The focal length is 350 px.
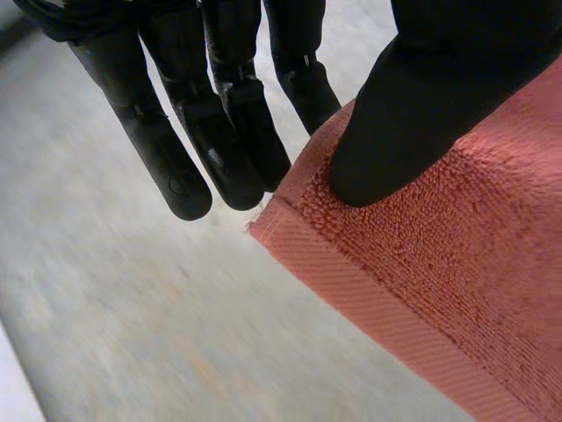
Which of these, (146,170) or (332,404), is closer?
(332,404)

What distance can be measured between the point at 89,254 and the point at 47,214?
0.559 ft

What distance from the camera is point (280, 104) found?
2.348 ft

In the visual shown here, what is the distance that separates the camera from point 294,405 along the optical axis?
18.00 inches

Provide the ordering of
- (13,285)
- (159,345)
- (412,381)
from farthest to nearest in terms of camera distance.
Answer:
(13,285)
(159,345)
(412,381)

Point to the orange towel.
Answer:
(439, 265)

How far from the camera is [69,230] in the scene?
0.697 meters

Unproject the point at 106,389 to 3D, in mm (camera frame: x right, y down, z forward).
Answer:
(-271, 272, 528)

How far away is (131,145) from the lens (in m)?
0.768

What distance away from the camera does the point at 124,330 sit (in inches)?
22.33

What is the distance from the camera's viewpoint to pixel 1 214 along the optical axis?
2.500 ft

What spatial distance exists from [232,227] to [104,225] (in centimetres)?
27.6

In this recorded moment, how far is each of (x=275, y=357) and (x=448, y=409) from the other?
0.227 meters

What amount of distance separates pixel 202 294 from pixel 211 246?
8.4cm

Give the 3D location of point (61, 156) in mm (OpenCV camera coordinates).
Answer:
(-522, -137, 809)

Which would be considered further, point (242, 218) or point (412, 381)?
point (242, 218)

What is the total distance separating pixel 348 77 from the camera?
71.2cm

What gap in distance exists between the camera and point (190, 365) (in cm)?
51.5
